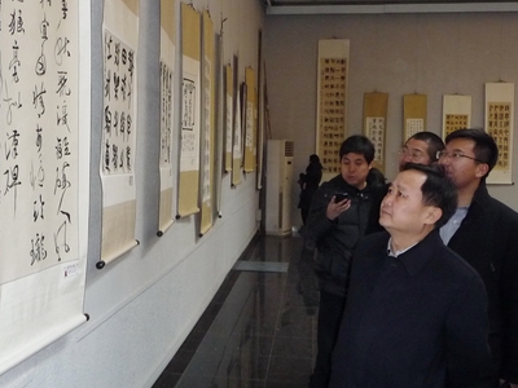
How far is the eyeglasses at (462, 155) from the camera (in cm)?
250.0
